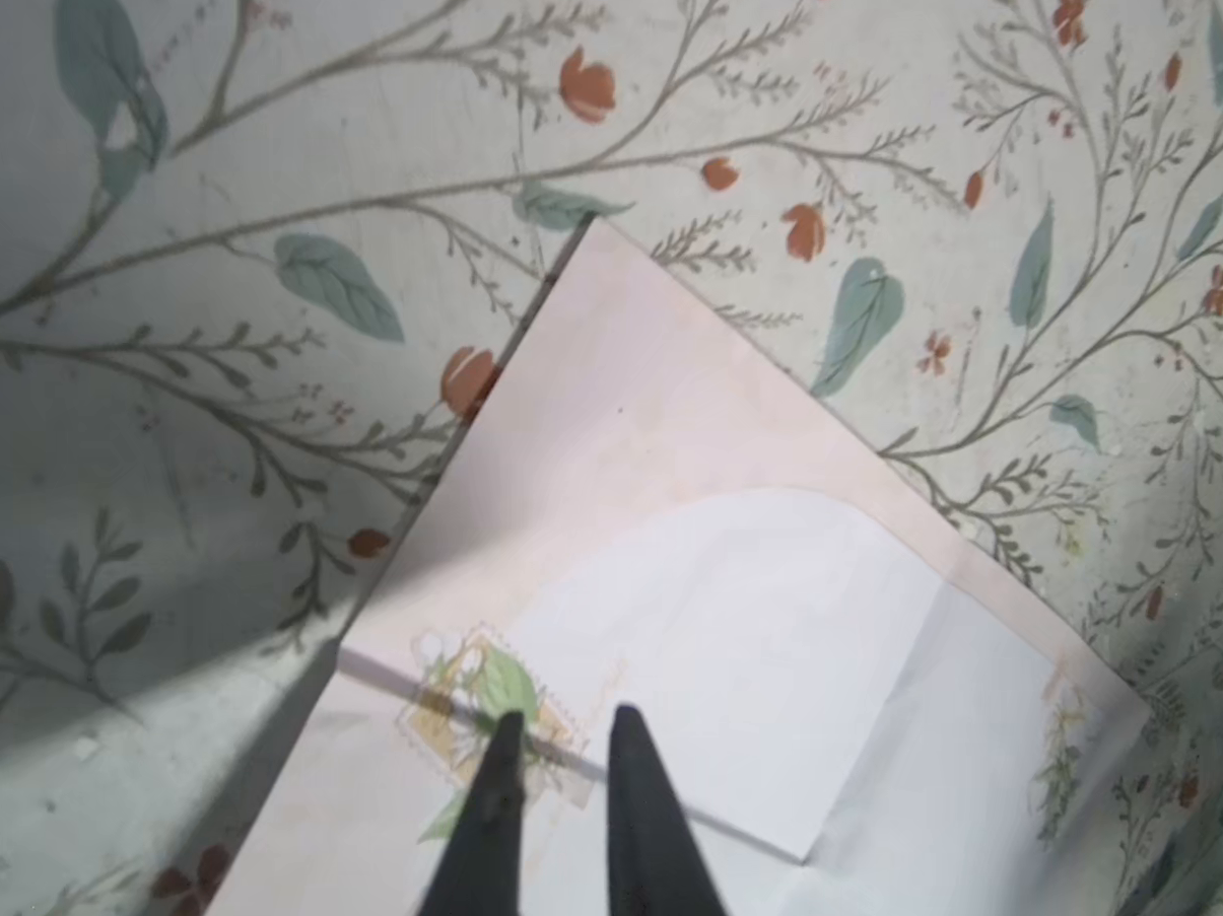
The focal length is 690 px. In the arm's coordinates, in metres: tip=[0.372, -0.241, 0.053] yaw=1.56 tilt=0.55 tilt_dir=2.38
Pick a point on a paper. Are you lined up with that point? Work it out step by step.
Paper: at (697, 563)
Going straight down, the gripper lands at: (485, 640)
Error right in the picture ≈ 0.046 m
Error up in the picture ≈ 0.007 m
Picture right, in the arm's axes = (cos(yaw), sin(yaw)) = (cos(1.56), sin(1.56)) = (0.011, 1.000)
Picture up, in the arm's axes = (-sin(yaw), cos(yaw)) = (-1.000, 0.011)
Move = error right × picture right + error up × picture up = 0.046 × (0.011, 1.000) + 0.007 × (-1.000, 0.011) = (-0.006, 0.046) m
Target = tip + move = (0.372, -0.241) + (-0.006, 0.046) = (0.366, -0.195) m
Distance to move = √((-0.006)² + 0.046²) = 0.046 m
Lined up (within 0.02 m)? 0.046 ≥ 0.02, so no
